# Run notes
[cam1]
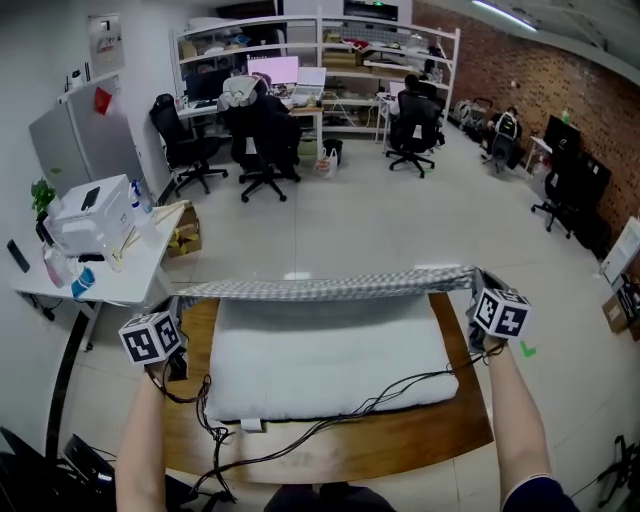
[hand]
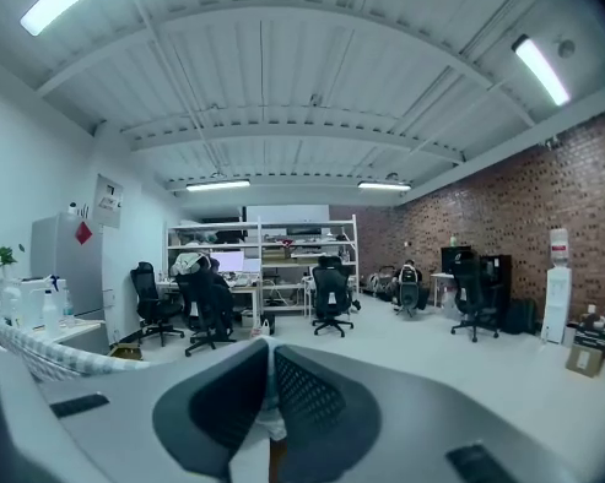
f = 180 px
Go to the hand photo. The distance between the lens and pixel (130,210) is 6.1 feet.
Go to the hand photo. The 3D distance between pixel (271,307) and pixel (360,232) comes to 15.2 feet.
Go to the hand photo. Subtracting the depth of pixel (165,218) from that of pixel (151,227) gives -1.6 feet.
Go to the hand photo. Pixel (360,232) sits 22.3 feet from the camera.
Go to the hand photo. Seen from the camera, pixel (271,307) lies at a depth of 11.1 feet.
